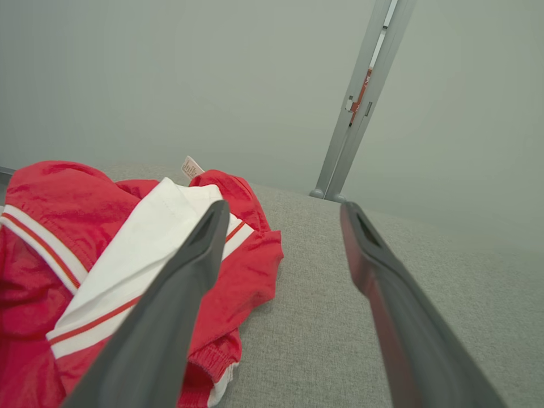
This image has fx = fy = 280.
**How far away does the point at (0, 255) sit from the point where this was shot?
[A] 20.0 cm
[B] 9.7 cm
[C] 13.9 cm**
[A]

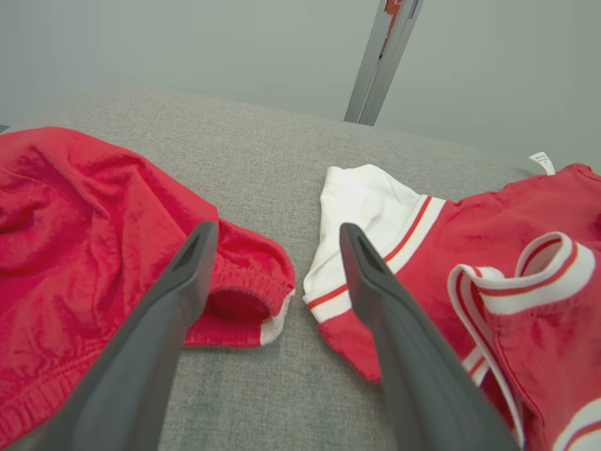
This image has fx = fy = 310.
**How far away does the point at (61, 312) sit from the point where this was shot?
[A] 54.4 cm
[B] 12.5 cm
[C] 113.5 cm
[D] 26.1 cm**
[B]

